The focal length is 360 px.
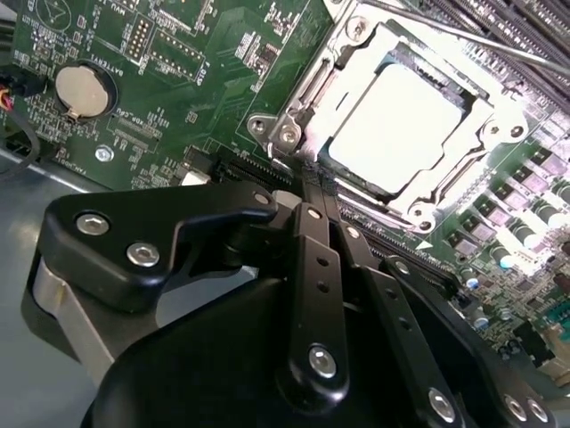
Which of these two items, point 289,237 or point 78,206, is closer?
point 78,206

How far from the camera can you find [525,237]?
166 millimetres

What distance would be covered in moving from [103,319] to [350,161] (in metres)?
0.110

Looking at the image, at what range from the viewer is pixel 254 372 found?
0.209ft

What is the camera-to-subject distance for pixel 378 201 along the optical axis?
16.1 cm

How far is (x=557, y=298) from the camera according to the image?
19.7 cm

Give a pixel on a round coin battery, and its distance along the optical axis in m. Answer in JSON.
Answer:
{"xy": [85, 88], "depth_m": 0.136}

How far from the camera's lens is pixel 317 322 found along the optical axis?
7.1 centimetres

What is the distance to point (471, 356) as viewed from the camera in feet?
0.287

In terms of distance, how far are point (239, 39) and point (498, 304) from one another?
0.195m

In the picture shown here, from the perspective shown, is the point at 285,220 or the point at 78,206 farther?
the point at 285,220

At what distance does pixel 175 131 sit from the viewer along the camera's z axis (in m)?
0.150

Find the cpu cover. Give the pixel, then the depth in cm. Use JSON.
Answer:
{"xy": [351, 54], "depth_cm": 12.9}

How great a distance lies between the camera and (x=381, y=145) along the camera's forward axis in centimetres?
14.4

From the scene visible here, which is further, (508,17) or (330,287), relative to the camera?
(508,17)

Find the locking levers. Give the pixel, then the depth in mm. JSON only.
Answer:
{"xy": [464, 35], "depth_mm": 128}

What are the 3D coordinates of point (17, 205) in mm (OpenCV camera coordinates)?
(-105, -3, 138)

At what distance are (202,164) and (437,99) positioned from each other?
3.70 inches

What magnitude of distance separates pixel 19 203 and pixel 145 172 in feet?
0.163

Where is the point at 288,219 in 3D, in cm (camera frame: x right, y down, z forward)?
(0.2, 0.2, 11.7)
